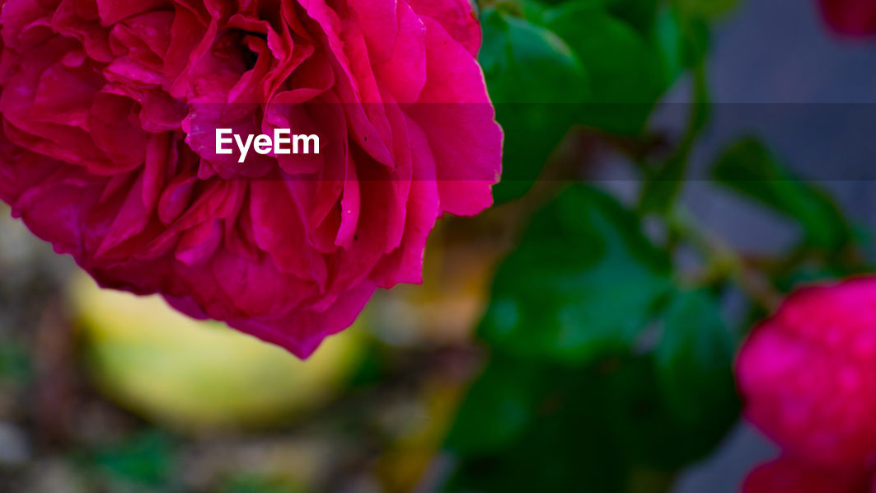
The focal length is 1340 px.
**the green leaf located at (577, 281) broader than 7 cm**
No

**In this picture, how far from the camera is the green leaf located at (577, 281)?**
23.5 cm

**Let me check the distance from the green leaf located at (577, 281) to the green stem located at (726, 263).**
3.3 cm

